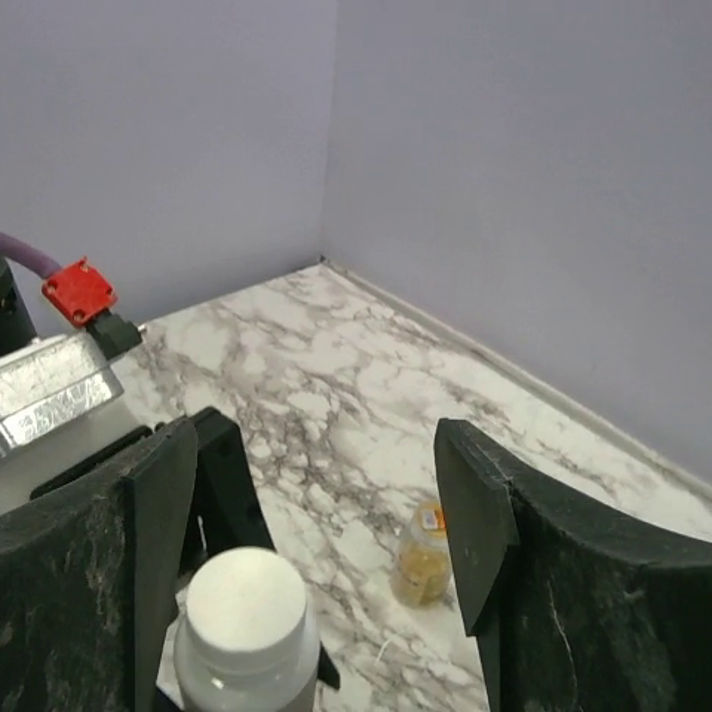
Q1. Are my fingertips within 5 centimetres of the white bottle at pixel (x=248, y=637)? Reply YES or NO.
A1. NO.

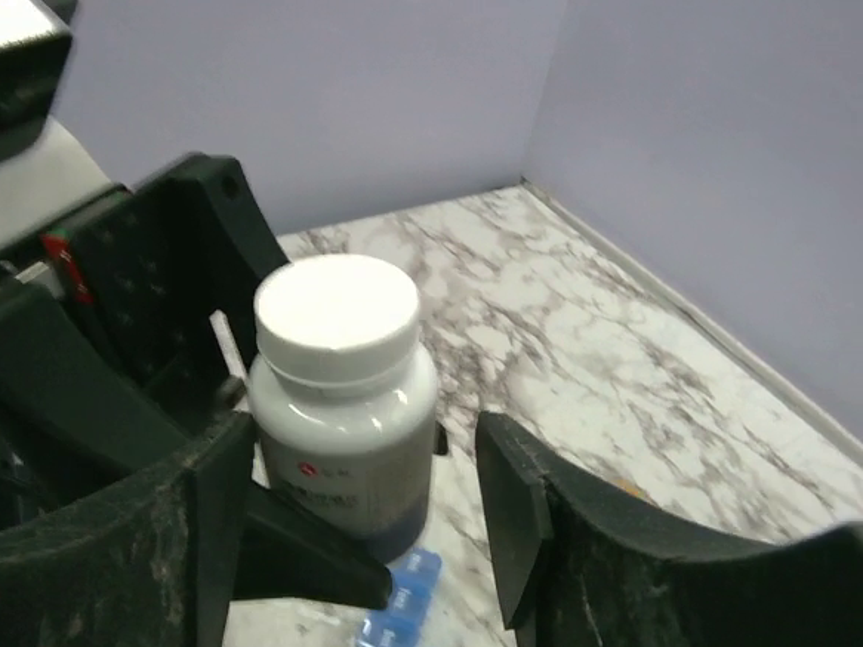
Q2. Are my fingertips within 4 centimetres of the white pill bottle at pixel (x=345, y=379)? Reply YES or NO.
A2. YES.

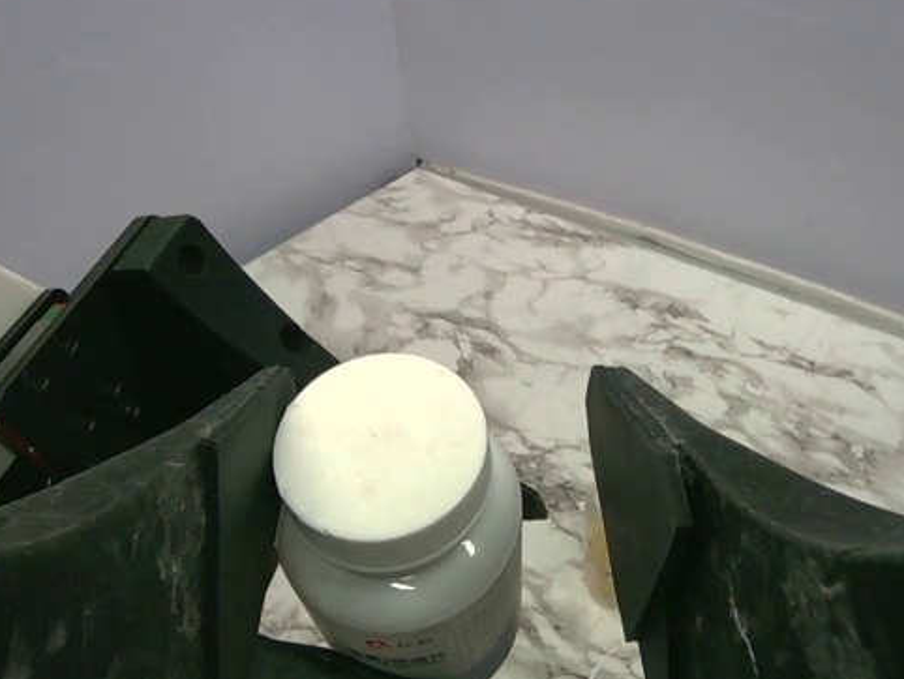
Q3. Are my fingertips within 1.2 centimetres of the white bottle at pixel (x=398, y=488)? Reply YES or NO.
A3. NO.

